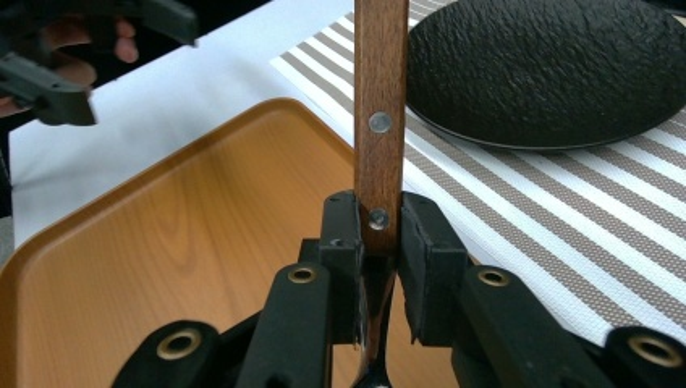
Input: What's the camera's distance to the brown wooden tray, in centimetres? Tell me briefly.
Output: About 25.7 centimeters.
